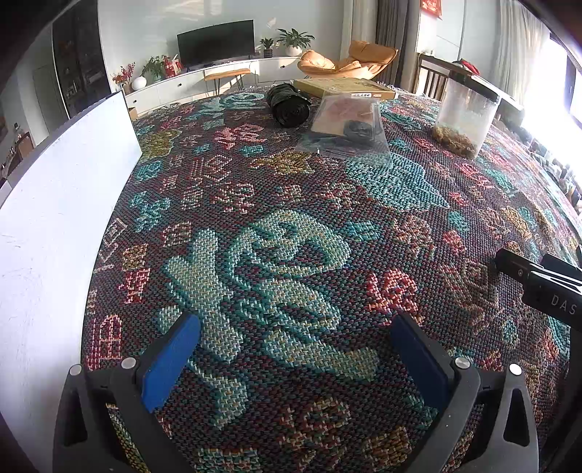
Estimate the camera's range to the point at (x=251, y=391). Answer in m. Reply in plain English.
The estimated depth of the point at (x=251, y=391) from the camera is 0.089 metres.
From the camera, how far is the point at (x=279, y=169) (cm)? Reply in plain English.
The estimated depth of the point at (x=279, y=169) from the camera is 18.9 centimetres.
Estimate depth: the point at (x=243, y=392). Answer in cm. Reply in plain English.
The point at (x=243, y=392) has a depth from the camera of 8.9 centimetres.
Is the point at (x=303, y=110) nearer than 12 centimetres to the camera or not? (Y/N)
N
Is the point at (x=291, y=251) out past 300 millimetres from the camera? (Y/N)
N
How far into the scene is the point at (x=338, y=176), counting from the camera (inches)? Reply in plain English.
In this image, the depth of the point at (x=338, y=176) is roughly 7.2 inches.
